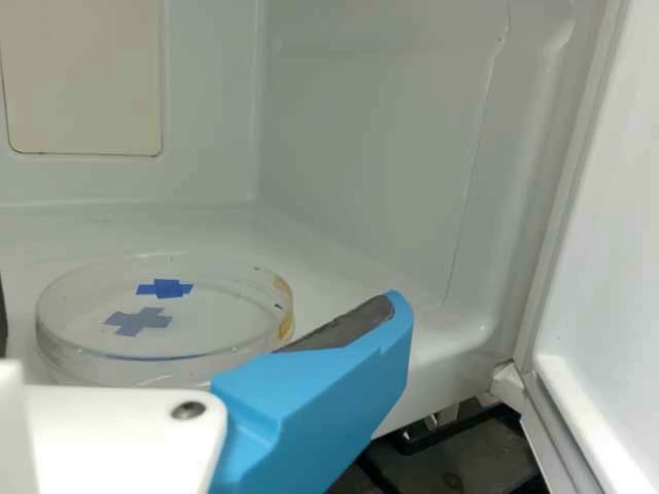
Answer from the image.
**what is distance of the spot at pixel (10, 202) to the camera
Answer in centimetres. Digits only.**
33.2

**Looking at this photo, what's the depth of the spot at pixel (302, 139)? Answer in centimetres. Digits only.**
35.8

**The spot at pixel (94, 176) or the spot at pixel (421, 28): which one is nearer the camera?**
spot at pixel (421, 28)

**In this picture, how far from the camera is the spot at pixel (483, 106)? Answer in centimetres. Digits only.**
21.6

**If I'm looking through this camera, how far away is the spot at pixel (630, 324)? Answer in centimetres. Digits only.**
14.4

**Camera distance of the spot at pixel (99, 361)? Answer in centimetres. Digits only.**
14.5

